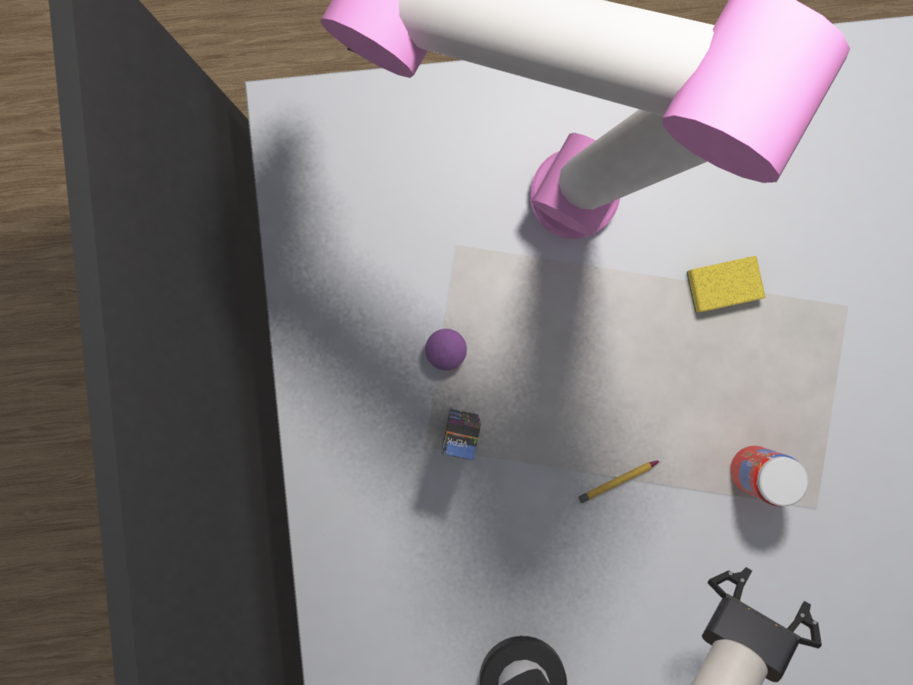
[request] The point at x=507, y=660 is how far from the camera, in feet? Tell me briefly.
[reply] The camera is 5.0 feet from the point at x=507, y=660.
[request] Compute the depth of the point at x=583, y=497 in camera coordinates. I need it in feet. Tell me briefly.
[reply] Maybe 5.1 feet.
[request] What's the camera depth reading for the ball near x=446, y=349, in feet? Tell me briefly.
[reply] About 4.9 feet.
